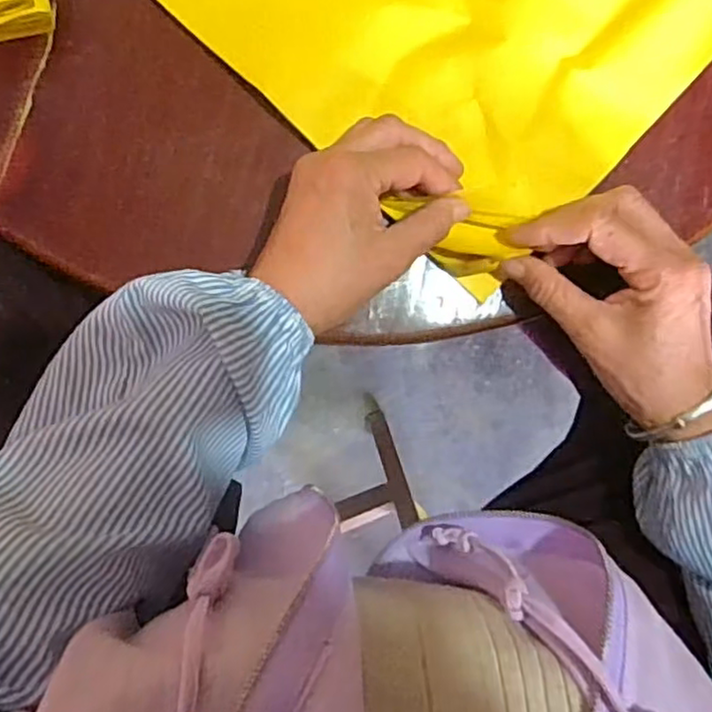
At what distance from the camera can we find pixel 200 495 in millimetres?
305

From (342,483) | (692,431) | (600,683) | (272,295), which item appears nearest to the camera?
(600,683)

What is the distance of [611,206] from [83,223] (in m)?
0.299

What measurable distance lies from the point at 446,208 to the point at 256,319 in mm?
123

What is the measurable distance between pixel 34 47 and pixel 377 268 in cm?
24.5

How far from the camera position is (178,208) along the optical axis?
386mm

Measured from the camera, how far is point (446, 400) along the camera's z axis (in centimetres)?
92.7

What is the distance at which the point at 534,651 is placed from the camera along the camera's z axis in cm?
26.2

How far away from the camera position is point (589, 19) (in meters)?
0.381

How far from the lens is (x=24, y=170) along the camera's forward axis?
1.240 feet

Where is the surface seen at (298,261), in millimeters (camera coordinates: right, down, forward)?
(-28, -48, 321)

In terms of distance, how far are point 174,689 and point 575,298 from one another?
26.3 cm

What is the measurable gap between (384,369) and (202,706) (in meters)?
0.721

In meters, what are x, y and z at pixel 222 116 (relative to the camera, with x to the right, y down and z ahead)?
(-0.079, -0.144, 0.380)

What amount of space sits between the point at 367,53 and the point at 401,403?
602 mm

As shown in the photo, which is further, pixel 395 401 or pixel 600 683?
pixel 395 401

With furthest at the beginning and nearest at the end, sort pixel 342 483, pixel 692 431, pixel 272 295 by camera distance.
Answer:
pixel 342 483 → pixel 692 431 → pixel 272 295

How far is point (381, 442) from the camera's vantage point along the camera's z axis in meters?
0.862

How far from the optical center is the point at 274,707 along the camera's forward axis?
21.5 centimetres

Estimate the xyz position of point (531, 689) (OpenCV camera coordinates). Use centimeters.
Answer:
(6.1, 11.4, 25.2)

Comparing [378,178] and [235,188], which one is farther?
[235,188]

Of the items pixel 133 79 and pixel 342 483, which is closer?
pixel 133 79

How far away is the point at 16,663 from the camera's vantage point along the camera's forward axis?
0.253 metres
